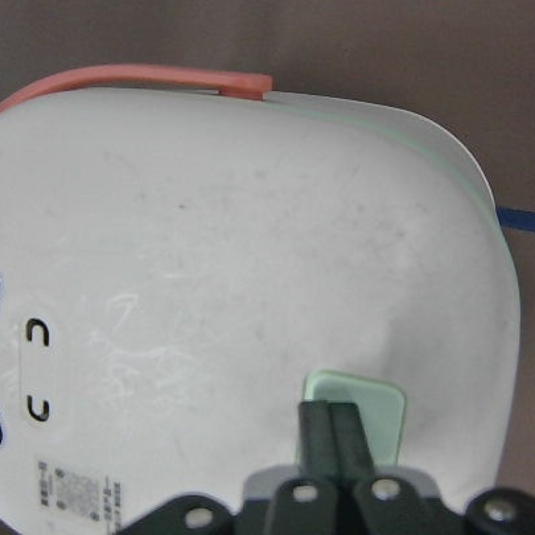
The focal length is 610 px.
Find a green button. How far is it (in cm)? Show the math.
Pixel: (382, 411)
Edge pixels: (323, 370), (401, 437)
Apparent size = √((401 − 323)² + (437 − 370)²) = 103 px
Physical size ≈ 2.6 cm
Distance from the camera = focal length × physical size / apparent size = 610 × 2.6 / 103 = 15.4 cm
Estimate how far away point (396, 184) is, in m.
0.15
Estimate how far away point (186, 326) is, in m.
0.16
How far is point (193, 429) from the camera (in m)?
0.17
